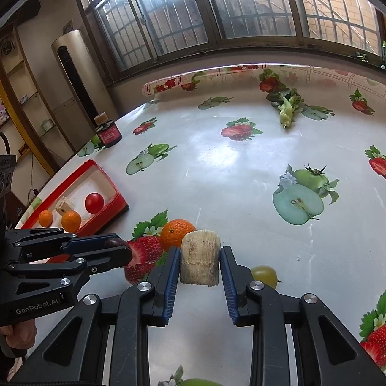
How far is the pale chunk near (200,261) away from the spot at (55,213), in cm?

36.4 centimetres

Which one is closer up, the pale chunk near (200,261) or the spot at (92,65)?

the pale chunk near (200,261)

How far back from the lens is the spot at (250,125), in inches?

12.3 inches

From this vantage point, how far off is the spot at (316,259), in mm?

131 millimetres

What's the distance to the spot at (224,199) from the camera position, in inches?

8.3 inches

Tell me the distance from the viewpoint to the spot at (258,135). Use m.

0.283 metres

